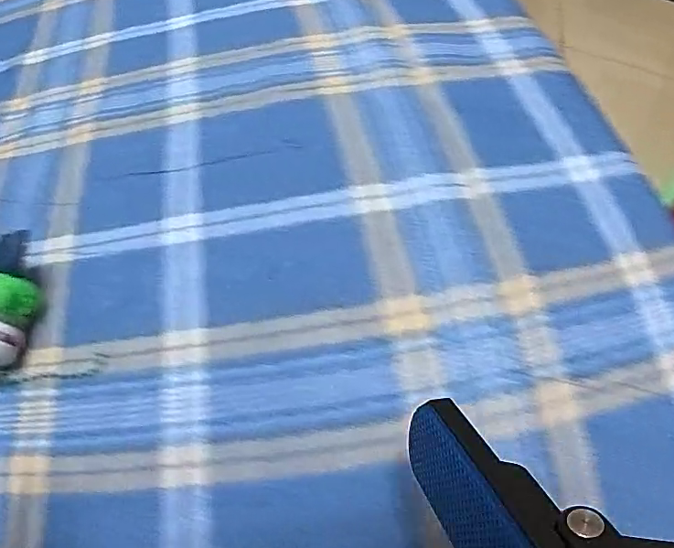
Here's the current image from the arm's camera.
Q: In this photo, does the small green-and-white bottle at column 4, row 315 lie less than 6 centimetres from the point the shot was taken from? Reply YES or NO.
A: NO
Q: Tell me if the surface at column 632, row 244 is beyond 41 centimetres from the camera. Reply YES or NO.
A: NO
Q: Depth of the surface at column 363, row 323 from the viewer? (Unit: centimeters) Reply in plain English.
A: Relative to the camera, the surface at column 363, row 323 sits at a depth of 16.9 centimetres.
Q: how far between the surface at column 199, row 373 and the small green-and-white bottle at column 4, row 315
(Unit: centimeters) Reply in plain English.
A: The distance of the surface at column 199, row 373 from the small green-and-white bottle at column 4, row 315 is about 6.4 centimetres.
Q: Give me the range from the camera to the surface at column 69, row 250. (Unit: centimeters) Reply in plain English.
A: The camera sees the surface at column 69, row 250 at a depth of 18.7 centimetres.
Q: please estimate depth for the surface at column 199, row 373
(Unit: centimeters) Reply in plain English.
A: As far as I can tell, the surface at column 199, row 373 is 15.9 centimetres from the camera.
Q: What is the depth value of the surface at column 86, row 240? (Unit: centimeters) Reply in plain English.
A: The range from the camera to the surface at column 86, row 240 is 18.9 centimetres.
